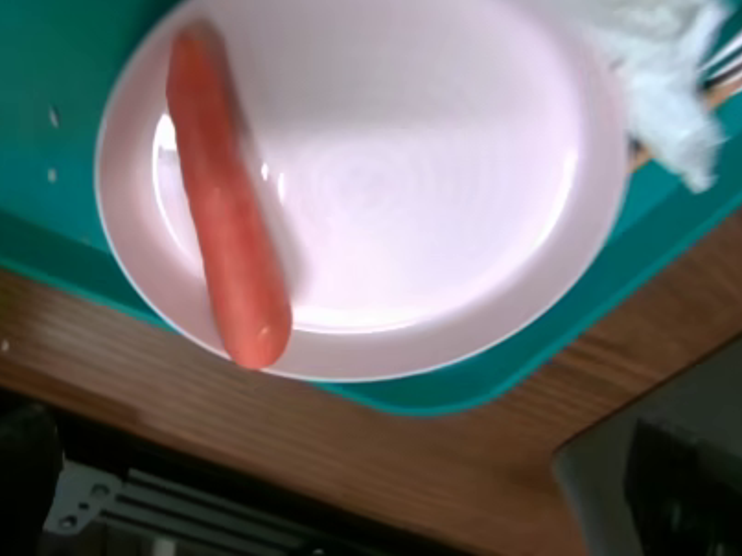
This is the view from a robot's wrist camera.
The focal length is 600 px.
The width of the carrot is 2.2 cm.
